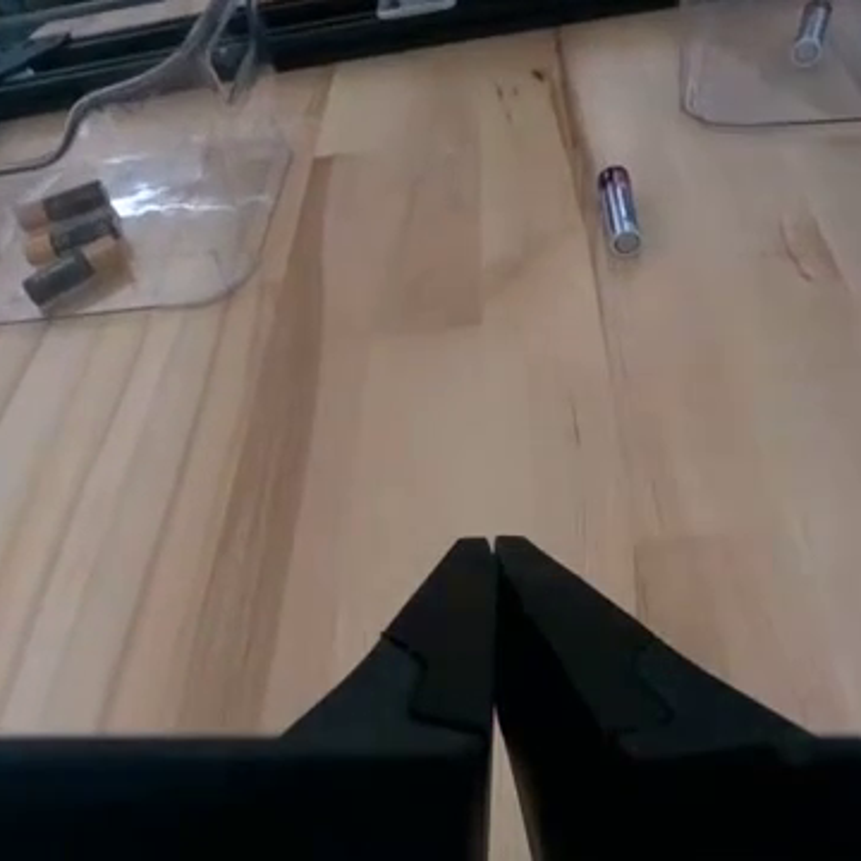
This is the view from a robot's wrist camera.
1. Which gripper side, left or right, should face the silver battery at pixel (618,211) for a sideways push, as the camera sees it?
Right
2. If I rotate the picture 270 degrees clockwise, is the gripper above or below the silver battery at pixel (618,211)?
Below
